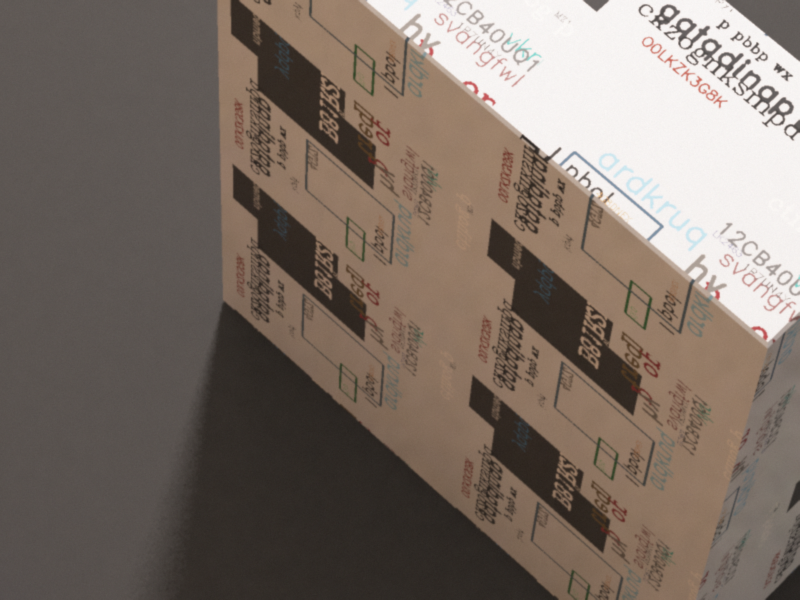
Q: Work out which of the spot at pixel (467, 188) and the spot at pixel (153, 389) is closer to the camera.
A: the spot at pixel (467, 188)
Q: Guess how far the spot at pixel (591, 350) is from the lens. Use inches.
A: 33.3 in
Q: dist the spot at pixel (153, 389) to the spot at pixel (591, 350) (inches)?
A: 7.5 in
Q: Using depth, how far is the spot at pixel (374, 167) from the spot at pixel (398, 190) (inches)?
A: 0.3 in
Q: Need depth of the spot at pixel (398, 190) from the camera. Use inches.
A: 34.1 in
